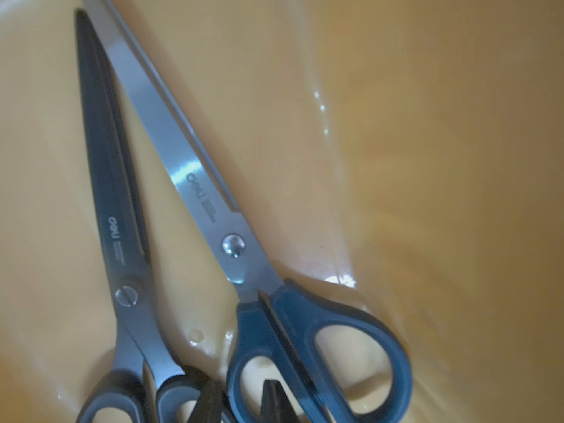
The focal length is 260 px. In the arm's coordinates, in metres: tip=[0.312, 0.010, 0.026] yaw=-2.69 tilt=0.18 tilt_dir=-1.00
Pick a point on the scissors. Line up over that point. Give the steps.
Scissors: at (282, 314)
Where the gripper would land: (247, 376)
Error right in the image: about 0.013 m
Error up in the image: about 0.024 m
Image right, in the arm's axes = (cos(yaw), sin(yaw)) = (cos(-2.69), sin(-2.69)) = (-0.900, -0.436)
Image up, in the arm's axes = (-sin(yaw), cos(yaw)) = (0.436, -0.900)
Move = error right * image right + error up * image up = 0.013 * (-0.900, -0.436) + 0.024 * (0.436, -0.900) = (-0.001, -0.027) m
Target = tip + move = (0.312, 0.010) + (-0.001, -0.027) = (0.311, -0.017) m
Distance to move = sqrt((-0.001)^2 + (-0.027)^2) = 0.027 m
Lined up before the move (within 0.02 m)? 0.027 >= 0.02, so no
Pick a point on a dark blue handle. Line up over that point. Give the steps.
Dark blue handle: at (308, 313)
Where the gripper would land: (247, 376)
Error right in the image: about 0.022 m
Error up in the image: about 0.025 m
Image right, in the arm's axes = (cos(yaw), sin(yaw)) = (cos(-2.69), sin(-2.69)) = (-0.900, -0.436)
Image up, in the arm's axes = (-sin(yaw), cos(yaw)) = (0.436, -0.900)
Move = error right * image right + error up * image up = 0.022 * (-0.900, -0.436) + 0.025 * (0.436, -0.900) = (-0.009, -0.032) m
Target = tip + move = (0.312, 0.010) + (-0.009, -0.032) = (0.303, -0.022) m
Distance to move = sqrt((-0.009)^2 + (-0.032)^2) = 0.033 m
Lined up before the move (within 0.02 m)? 0.033 >= 0.02, so no
